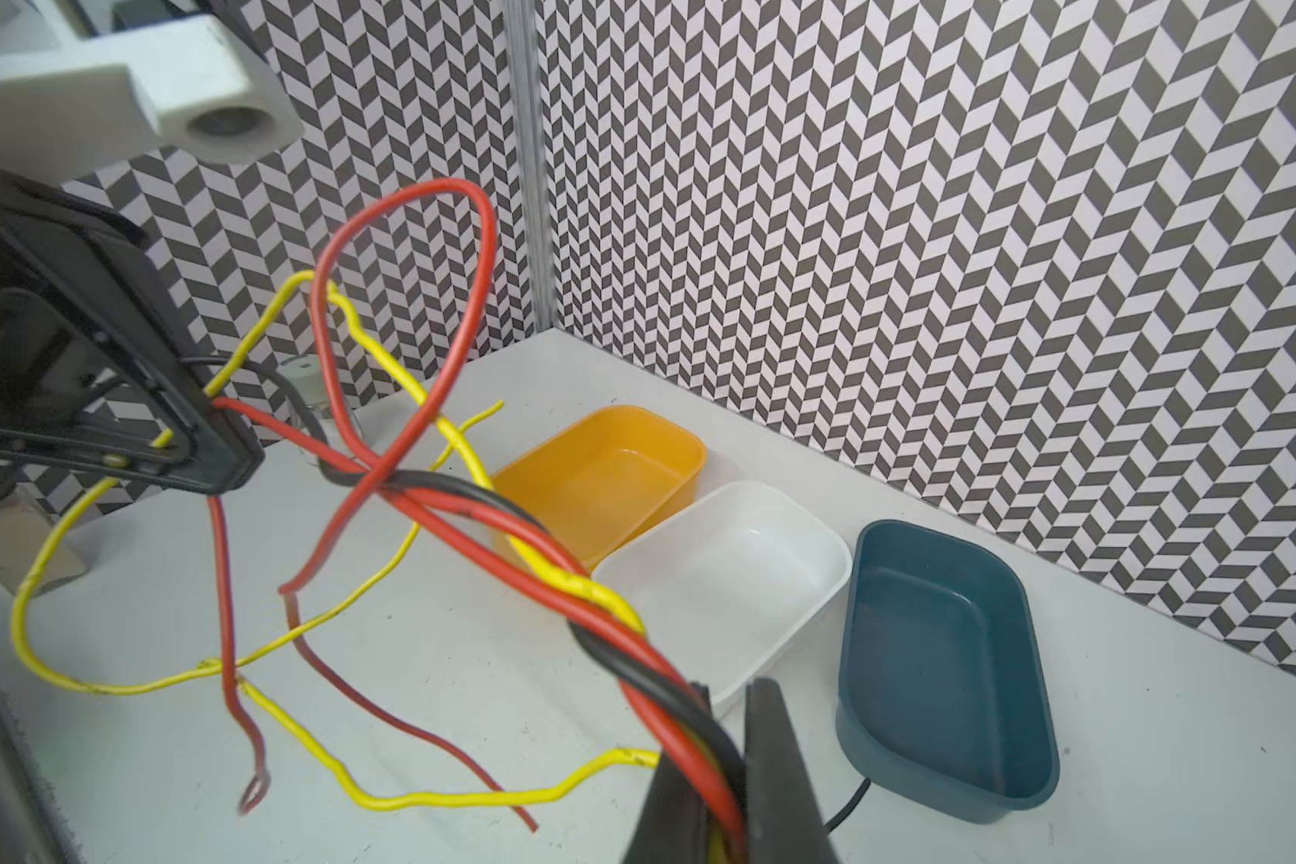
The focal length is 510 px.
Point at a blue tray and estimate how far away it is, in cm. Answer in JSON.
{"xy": [944, 728], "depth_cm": 44.5}
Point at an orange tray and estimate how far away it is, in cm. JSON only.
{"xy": [609, 477], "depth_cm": 70.0}
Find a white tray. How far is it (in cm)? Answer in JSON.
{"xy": [726, 579], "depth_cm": 57.6}
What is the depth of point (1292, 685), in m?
0.503
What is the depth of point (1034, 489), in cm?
60.6
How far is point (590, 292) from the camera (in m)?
0.896
